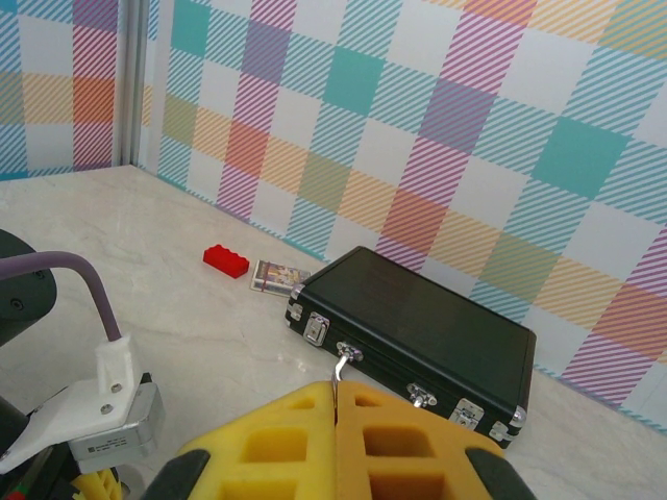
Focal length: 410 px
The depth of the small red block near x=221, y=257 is 61.5 cm.
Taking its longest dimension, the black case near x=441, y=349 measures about 28.9 cm.
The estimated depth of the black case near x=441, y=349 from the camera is 48.0 cm.
